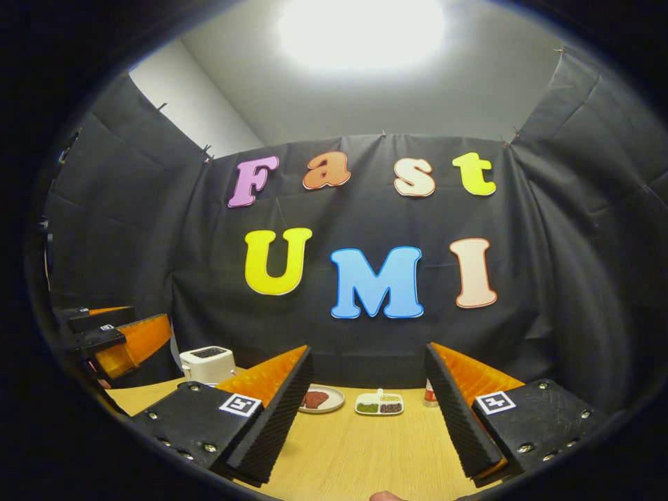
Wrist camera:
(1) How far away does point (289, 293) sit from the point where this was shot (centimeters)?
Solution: ~89.1 cm
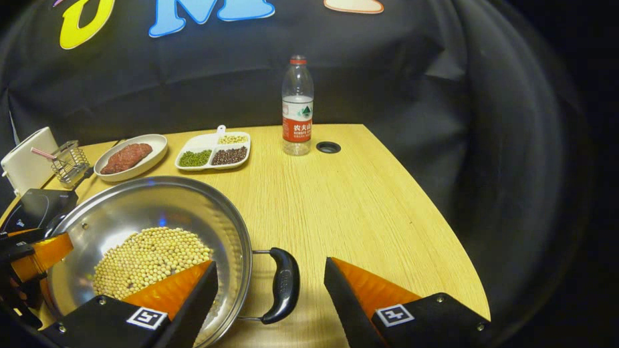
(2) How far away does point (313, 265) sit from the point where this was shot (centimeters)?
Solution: ~22.9 cm
